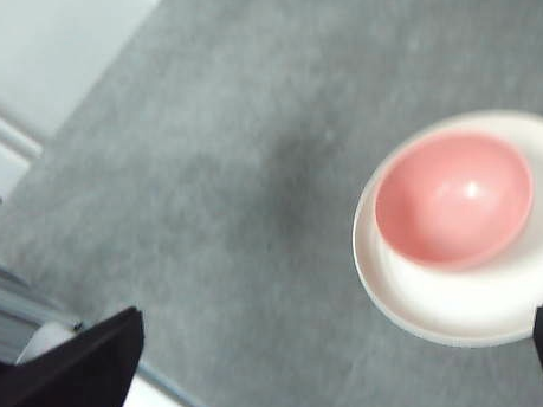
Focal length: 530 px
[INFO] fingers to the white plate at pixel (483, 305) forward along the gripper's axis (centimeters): 24.0
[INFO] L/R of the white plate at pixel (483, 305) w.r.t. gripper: right
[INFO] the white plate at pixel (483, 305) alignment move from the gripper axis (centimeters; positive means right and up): 10.9, -15.2
